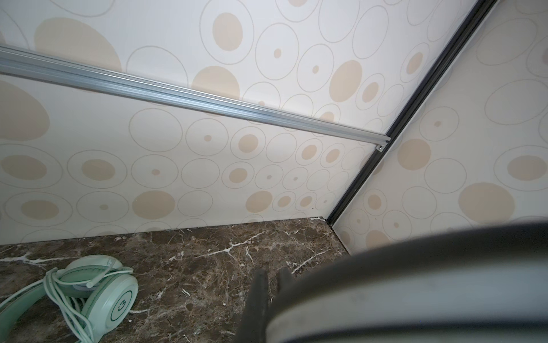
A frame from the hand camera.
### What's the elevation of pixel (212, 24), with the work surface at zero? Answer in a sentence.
It's 0.542m up.

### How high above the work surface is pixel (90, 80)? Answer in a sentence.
It's 0.409m up.

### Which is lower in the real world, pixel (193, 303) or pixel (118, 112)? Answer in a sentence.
Pixel (193, 303) is lower.

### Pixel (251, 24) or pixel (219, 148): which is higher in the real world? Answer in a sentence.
Pixel (251, 24) is higher.

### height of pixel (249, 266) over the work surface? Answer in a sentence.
It's 0.000m up.

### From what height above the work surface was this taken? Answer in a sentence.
It's 0.565m up.

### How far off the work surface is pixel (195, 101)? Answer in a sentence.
Its height is 0.410m.

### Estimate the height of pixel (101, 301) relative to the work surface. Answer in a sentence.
It's 0.095m up.

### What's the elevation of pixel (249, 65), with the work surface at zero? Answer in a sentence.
It's 0.500m up.

